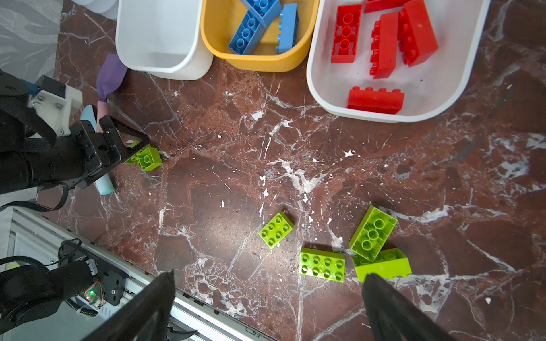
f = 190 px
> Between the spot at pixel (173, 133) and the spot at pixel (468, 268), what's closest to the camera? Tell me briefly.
the spot at pixel (468, 268)
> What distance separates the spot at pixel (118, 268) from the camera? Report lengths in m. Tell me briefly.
0.419 meters from the camera.
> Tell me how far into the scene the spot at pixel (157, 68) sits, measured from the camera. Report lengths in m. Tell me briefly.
It's roughly 0.301 meters from the lens.
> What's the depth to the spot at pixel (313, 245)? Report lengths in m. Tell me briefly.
I'd say 0.304 meters.
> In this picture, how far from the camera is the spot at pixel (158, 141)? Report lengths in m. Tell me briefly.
It's roughly 0.385 meters from the lens.
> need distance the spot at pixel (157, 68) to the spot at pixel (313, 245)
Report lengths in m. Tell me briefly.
Looks like 0.357 meters.
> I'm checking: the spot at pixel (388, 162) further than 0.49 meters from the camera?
No
